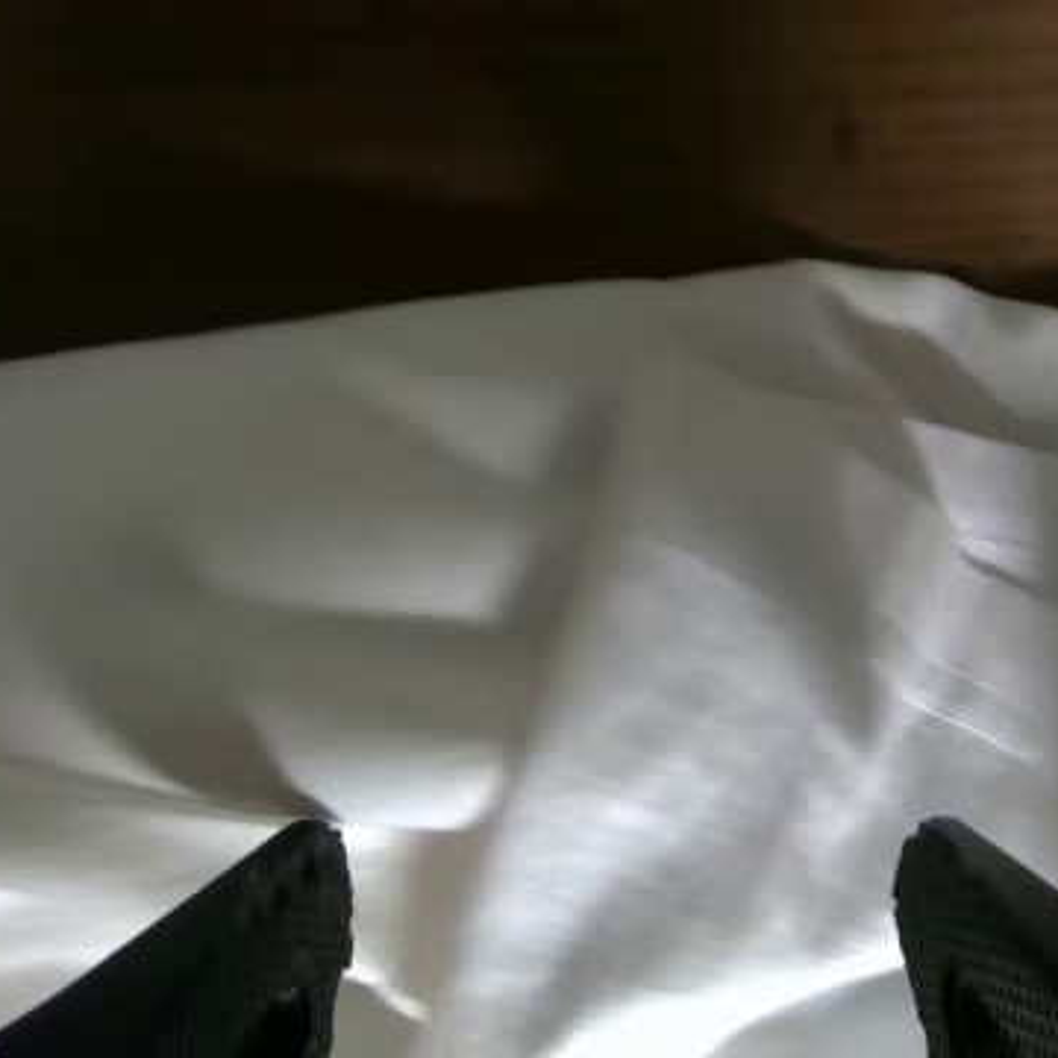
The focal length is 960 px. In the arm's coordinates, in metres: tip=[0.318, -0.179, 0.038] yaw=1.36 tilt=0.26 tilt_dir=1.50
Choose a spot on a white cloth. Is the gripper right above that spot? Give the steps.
White cloth: at (609, 577)
Going straight down, the gripper lands at: (563, 707)
Gap right in the picture: about 0.007 m
Gap up in the picture: about 0.015 m
Picture right, in the arm's axes = (cos(yaw), sin(yaw)) = (cos(1.36), sin(1.36)) = (0.209, 0.978)
Picture up, in the arm's axes = (-sin(yaw), cos(yaw)) = (-0.978, 0.209)
Move = gap right * picture right + gap up * picture up = 0.007 * (0.209, 0.978) + 0.015 * (-0.978, 0.209) = (-0.013, 0.010) m
Goal = tip + move = (0.318, -0.179) + (-0.013, 0.010) = (0.305, -0.169) m
Distance to move = sqrt((-0.013)^2 + 0.010^2) = 0.016 m
Lined up (within 0.02 m)? 0.016 < 0.02, so yes
